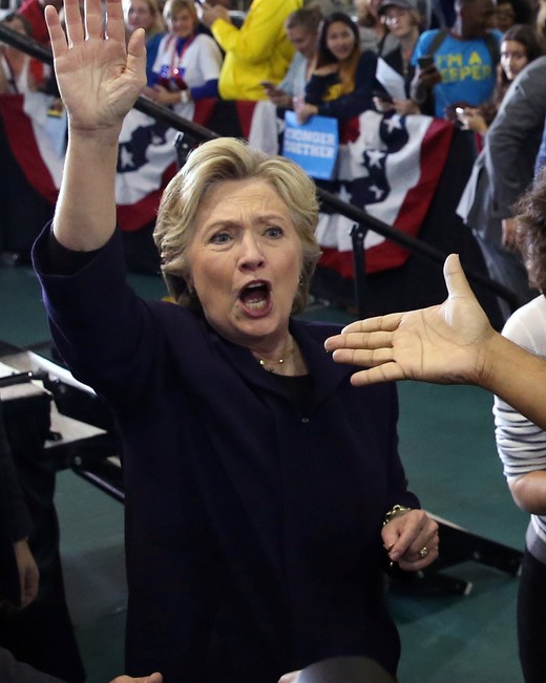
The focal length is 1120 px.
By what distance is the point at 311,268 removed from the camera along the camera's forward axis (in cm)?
203

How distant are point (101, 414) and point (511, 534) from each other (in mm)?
1549

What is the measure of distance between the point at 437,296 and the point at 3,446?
13.3 feet

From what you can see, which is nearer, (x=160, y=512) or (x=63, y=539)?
(x=160, y=512)

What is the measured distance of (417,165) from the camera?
19.8 feet

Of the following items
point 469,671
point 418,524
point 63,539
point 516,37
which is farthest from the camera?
point 516,37

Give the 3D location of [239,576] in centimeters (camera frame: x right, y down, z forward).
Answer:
(-5, 37, 175)

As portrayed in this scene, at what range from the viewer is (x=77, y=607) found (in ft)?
11.6

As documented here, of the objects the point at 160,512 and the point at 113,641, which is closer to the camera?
the point at 160,512

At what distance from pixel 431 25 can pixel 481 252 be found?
2.27 meters

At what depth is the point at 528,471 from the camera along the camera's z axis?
202 cm

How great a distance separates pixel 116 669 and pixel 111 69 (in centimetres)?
203

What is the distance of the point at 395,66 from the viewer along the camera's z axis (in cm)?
638

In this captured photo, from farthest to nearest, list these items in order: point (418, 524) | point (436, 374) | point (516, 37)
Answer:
point (516, 37)
point (418, 524)
point (436, 374)

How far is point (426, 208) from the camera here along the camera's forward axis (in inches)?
239

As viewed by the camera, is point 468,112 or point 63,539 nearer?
point 63,539

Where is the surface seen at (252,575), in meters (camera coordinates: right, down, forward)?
(-0.03, 0.37, 1.76)

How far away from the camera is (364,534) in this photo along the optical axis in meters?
1.87

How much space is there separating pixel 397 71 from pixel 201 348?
4843mm

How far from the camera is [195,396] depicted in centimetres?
178

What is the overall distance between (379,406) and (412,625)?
166 cm

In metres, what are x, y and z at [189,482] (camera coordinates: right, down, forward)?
(-0.13, 0.22, 1.78)

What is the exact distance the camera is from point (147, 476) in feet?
5.81
